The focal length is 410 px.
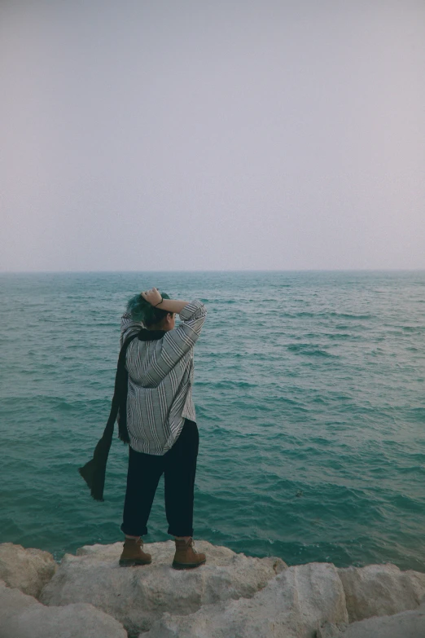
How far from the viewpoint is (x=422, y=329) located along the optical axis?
25.8 meters

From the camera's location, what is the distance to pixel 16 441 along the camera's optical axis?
8.36m

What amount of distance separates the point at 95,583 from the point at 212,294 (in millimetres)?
57147

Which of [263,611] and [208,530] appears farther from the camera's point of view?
[208,530]

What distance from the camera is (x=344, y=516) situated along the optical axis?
230 inches

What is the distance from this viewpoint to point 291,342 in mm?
21156

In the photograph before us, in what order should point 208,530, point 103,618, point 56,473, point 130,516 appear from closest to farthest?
point 103,618 < point 130,516 < point 208,530 < point 56,473

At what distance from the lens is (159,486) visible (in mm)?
6516

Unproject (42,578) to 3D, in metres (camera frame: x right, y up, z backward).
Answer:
(-1.37, -2.09, -3.34)

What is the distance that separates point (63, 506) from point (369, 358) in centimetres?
1429

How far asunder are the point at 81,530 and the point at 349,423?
21.1 feet

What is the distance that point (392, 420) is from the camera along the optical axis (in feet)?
32.4

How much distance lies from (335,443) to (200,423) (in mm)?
2973

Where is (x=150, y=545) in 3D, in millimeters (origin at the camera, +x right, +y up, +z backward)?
(-548, -1993, -3648)

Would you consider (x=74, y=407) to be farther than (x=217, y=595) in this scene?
Yes

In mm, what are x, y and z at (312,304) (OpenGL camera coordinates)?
(10566, 1553, -43906)

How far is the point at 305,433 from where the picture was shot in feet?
29.2

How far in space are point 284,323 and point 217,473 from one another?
22.9 metres

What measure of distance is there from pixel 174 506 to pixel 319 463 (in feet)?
17.4

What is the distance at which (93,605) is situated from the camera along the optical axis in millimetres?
2723

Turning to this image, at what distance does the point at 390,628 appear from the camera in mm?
2285

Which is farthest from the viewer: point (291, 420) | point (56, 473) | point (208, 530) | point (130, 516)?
point (291, 420)

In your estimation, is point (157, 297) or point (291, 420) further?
point (291, 420)
